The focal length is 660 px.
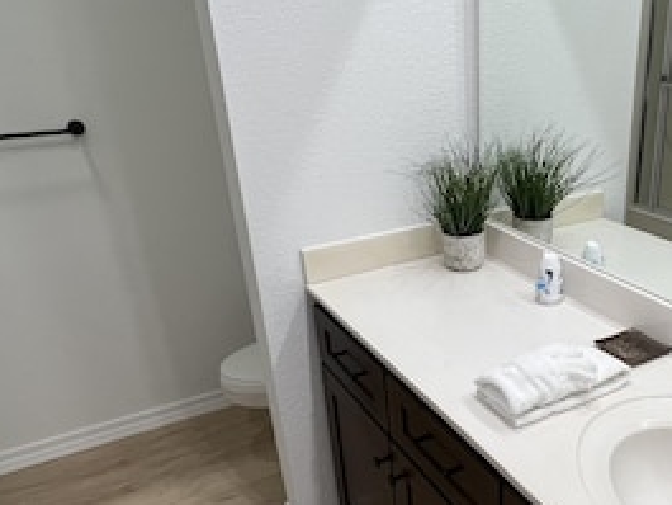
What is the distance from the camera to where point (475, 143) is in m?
1.83

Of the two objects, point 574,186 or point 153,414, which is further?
point 153,414

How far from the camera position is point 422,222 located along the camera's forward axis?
184 centimetres

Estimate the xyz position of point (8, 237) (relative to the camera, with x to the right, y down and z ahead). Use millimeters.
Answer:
(-959, -27, 2377)

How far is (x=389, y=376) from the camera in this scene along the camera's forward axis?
134 centimetres

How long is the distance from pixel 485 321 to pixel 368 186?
0.50 metres

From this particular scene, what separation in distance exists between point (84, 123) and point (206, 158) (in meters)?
0.36

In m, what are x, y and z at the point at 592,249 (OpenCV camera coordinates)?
(0.61, -0.01, 1.47)

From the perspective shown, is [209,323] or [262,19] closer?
[262,19]

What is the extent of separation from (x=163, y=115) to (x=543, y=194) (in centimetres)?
135

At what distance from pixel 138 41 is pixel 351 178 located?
991mm

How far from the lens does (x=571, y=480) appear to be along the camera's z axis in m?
0.89

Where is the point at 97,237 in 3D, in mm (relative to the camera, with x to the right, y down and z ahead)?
(-740, -32, 2461)

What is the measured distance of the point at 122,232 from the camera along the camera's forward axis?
8.14 feet

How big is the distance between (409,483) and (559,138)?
927 millimetres

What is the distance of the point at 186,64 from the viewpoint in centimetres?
239

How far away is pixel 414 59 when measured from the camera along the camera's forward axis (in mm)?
1700

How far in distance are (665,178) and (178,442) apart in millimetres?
1974

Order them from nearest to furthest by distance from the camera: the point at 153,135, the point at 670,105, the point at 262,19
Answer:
the point at 670,105 → the point at 262,19 → the point at 153,135

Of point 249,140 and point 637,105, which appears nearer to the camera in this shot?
point 637,105

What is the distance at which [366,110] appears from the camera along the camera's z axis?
1.69 m

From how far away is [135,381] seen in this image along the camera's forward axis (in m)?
2.64

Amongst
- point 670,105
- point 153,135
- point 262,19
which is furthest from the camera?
point 153,135
